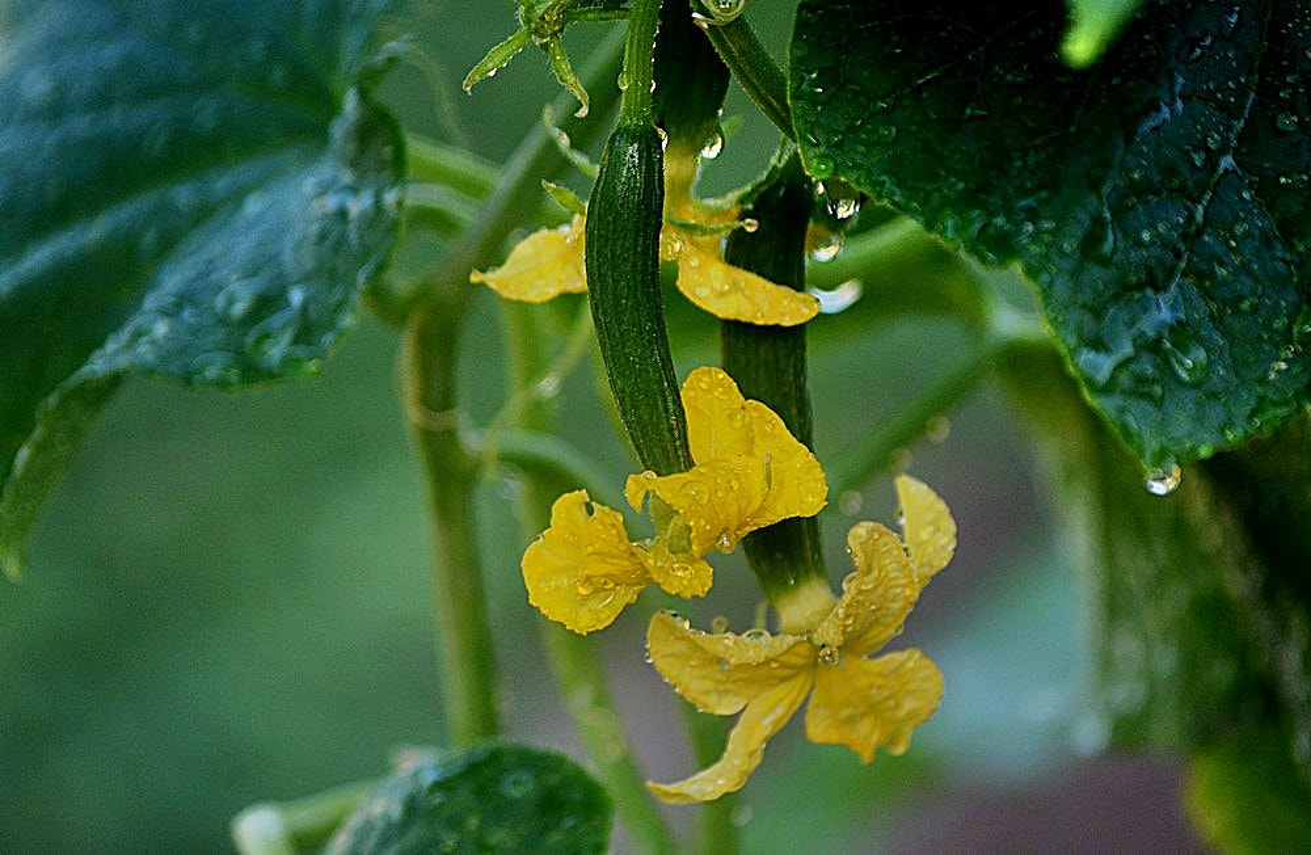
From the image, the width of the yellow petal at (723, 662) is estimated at 10 millimetres.
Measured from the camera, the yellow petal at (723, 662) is 281 millimetres away.
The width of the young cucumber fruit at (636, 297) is 8 millimetres.
